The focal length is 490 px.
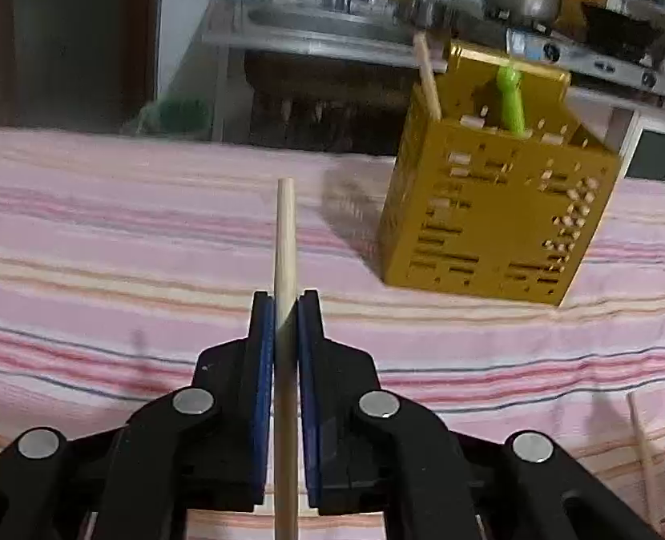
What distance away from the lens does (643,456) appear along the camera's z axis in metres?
0.26

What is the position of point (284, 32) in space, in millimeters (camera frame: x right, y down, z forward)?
(-99, -508, 974)

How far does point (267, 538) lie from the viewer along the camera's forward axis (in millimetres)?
198

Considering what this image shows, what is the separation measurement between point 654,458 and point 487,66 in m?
0.30

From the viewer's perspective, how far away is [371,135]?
4.342 ft

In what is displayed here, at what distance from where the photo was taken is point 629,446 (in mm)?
261

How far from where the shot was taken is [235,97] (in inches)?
42.87

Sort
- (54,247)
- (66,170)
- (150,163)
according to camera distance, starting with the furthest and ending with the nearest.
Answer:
(150,163) > (66,170) > (54,247)

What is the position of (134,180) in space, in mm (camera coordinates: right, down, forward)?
(-169, -73, 394)

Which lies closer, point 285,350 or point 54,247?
point 285,350

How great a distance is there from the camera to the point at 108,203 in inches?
14.24

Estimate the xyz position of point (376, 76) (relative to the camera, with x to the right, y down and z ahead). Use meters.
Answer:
(0.108, -0.447, 1.091)

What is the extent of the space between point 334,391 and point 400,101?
1167 mm

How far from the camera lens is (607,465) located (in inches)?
9.81

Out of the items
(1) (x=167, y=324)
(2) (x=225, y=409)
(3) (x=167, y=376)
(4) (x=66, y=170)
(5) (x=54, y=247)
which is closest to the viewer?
(2) (x=225, y=409)

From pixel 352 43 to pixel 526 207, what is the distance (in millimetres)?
784

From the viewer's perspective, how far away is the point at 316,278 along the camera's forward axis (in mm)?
345

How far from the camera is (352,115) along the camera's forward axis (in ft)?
3.95

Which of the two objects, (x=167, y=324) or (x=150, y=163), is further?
(x=150, y=163)

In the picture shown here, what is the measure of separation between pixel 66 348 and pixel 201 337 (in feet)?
0.26

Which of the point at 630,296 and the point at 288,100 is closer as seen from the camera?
the point at 630,296

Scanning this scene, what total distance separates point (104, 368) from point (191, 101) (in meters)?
1.45

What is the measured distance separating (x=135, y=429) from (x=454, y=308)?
0.987ft
